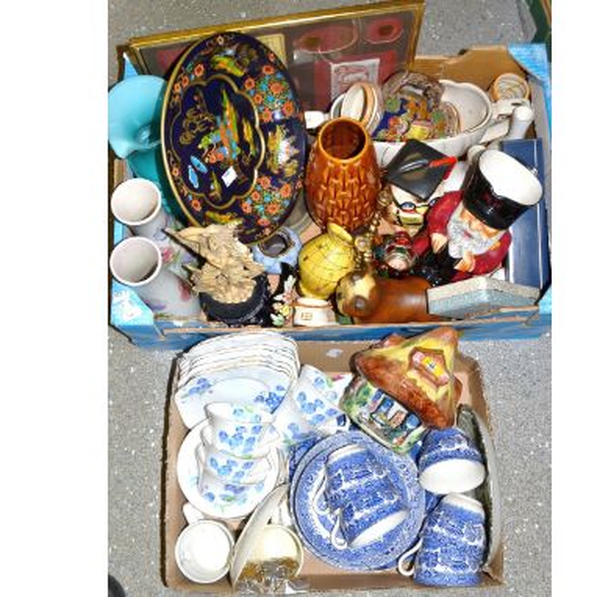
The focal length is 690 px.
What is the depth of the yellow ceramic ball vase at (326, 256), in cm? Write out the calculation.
Opposite edges: (328, 224), (328, 298)
Physical span: about 10.3 cm
Apparent span = 298 - 224 = 74 px
Distance = focal length * physical span / apparent span = 690 * 10.3 / 74 = 96.0 cm
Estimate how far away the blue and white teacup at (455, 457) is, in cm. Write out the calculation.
Opposite edges: (453, 426), (453, 493)
Physical span: about 9.2 cm
Apparent span = 493 - 426 = 67 px
Distance = focal length * physical span / apparent span = 690 * 9.2 / 67 = 94.7 cm
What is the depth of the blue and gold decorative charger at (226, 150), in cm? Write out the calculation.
Opposite edges: (242, 32), (243, 242)
Physical span: about 29.2 cm
Apparent span = sqrt((243 - 242)^2 + (242 - 32)^2) = 210 px
Distance = focal length * physical span / apparent span = 690 * 29.2 / 210 = 95.9 cm
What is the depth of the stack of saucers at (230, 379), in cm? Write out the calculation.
Opposite edges: (175, 389), (300, 365)
Physical span: about 17.9 cm
Apparent span = sqrt((300 - 175)^2 + (389 - 365)^2) = 127 px
Distance = focal length * physical span / apparent span = 690 * 17.9 / 127 = 97.3 cm
